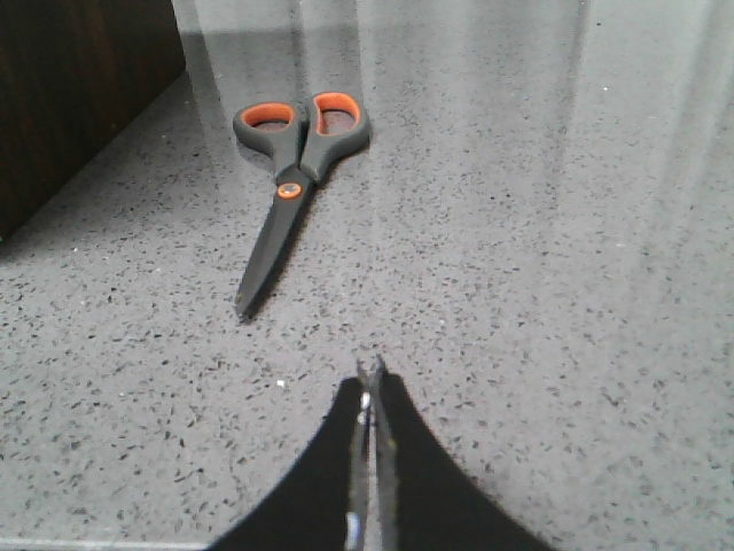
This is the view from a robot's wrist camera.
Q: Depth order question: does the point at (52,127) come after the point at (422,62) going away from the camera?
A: No
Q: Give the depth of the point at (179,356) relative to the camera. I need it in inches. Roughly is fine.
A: 7
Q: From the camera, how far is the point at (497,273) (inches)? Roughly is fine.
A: 8
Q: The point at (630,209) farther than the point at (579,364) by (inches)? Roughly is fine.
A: 3
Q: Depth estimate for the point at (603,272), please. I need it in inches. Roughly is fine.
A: 8
